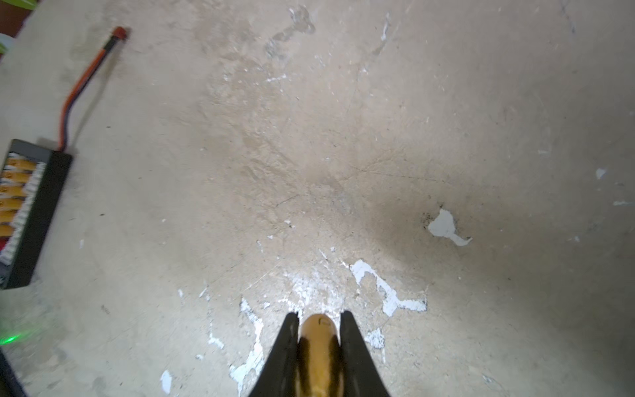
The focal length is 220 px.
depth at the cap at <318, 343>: 7.7 cm
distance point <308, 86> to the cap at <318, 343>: 19.9 cm
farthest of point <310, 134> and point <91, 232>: point <91, 232>
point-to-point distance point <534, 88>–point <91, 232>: 43.5 cm
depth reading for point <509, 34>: 18.4 cm
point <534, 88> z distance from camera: 17.6 cm
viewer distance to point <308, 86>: 21.2 cm
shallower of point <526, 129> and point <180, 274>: point <526, 129>
